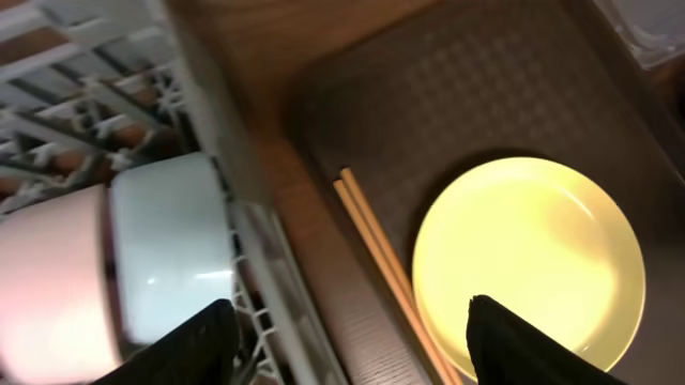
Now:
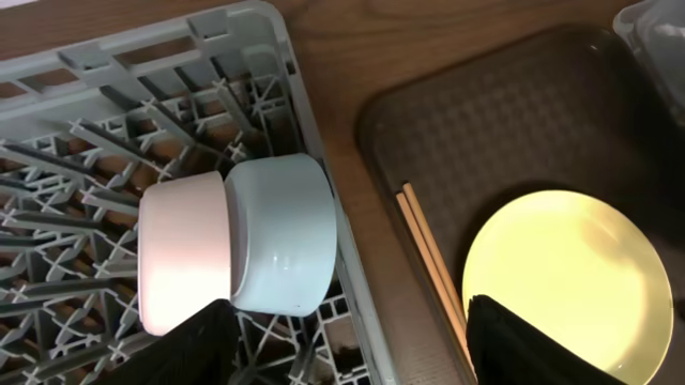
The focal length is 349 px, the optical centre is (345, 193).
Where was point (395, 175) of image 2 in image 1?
[332, 161]
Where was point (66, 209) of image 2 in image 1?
out of view
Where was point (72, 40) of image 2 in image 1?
out of view
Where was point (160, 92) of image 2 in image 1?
[51, 95]
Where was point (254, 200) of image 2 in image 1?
[125, 219]
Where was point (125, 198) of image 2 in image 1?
hidden
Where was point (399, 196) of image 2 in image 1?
[337, 183]
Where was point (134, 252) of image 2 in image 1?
hidden
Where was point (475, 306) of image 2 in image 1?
on the gripper
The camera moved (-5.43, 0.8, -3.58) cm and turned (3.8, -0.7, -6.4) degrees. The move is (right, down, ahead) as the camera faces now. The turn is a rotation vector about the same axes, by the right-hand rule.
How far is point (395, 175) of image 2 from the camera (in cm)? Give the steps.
Match in image 1: (332, 161)
Lens distortion: small
With the camera's turn undone = (332, 161) rotated by (-3.8, 0.7, 6.4) degrees = (339, 183)
Shift in x = 339 - 395 = -56 px
Pixels from centre = 339 - 345 = -6 px
Depth = (focal length * move right - pixels from centre * move ahead) / shift = (349 * (-5.43) - (-6) * (-3.58)) / (-56) = (-1895.07 - 21.48) / (-56) = -1916.55 / (-56) = 34.2 cm
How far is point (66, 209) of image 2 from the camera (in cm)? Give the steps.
Match in image 1: out of view, so can't triangulate
Depth ≈ 31.3 cm
